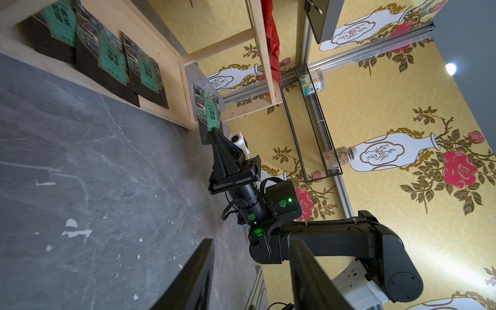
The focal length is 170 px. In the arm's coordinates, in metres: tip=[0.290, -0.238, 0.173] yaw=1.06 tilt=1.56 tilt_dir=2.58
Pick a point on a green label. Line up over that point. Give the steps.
Green label: pixel (59, 13)
Where the gripper would land: (18, 297)
Offset right in the image ≈ -0.165 m (as if seen from straight overhead; perspective puts the point's pixel right of the landing spot)
Offset up in the image ≈ 0.146 m
Image right, in the arm's axes = (cos(yaw), sin(yaw)) = (cos(1.06), sin(1.06)) = (0.489, 0.872)
Image up, in the arm's axes = (-sin(yaw), cos(yaw)) = (-0.872, 0.489)
Move = offset right × image right + offset up × image up = -0.165 × (0.489, 0.872) + 0.146 × (-0.872, 0.489) = (-0.208, -0.072) m
Goal = tip + move = (0.290, -0.238) + (-0.208, -0.072) = (0.082, -0.310) m
Length of the move = √((-0.208)² + (-0.072)²) = 0.220 m
Already lined up (within 0.02 m)? 0.220 ≥ 0.02, so no
